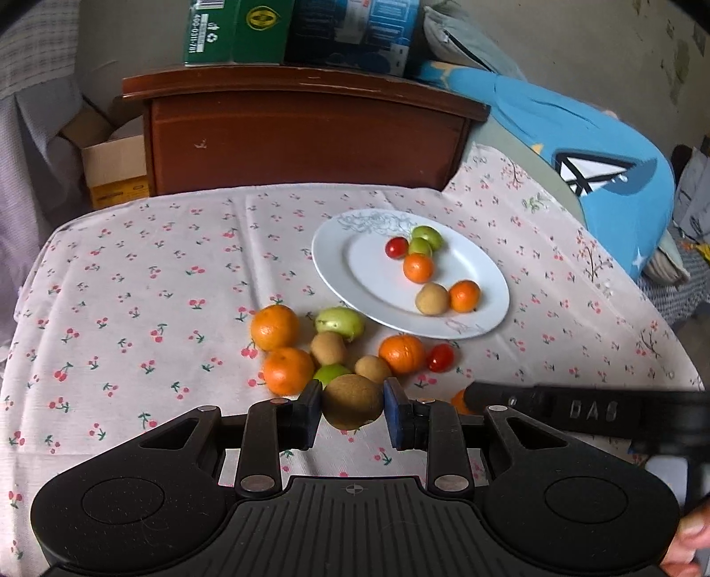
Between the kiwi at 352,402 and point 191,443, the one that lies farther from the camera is the kiwi at 352,402.
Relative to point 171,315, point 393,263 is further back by 9.7 centimetres.
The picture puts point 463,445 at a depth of 7.5 centimetres.
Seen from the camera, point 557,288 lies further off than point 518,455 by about 29.1 centimetres.
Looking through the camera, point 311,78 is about 31.1 centimetres away.
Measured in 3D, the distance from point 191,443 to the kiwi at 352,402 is 7.6 centimetres.
